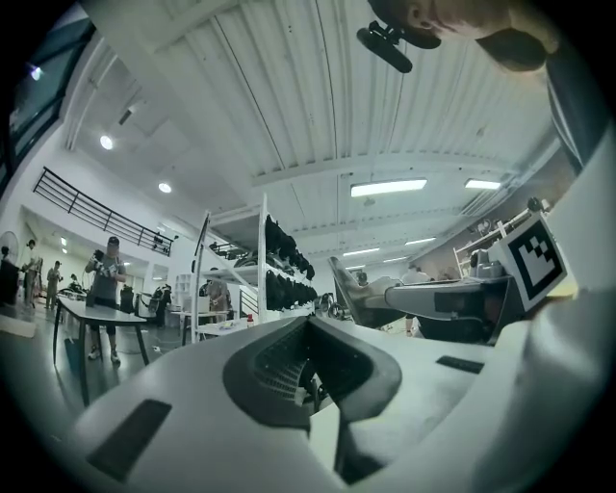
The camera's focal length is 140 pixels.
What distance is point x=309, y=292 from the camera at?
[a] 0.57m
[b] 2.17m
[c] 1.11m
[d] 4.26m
[b]
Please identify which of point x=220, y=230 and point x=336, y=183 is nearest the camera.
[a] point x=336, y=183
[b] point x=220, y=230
[b]
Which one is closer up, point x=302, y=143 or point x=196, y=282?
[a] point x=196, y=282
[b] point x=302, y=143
[a]
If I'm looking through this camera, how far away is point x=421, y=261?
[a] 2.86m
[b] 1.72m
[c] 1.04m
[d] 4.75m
[d]
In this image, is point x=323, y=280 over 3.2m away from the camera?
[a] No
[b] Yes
[b]
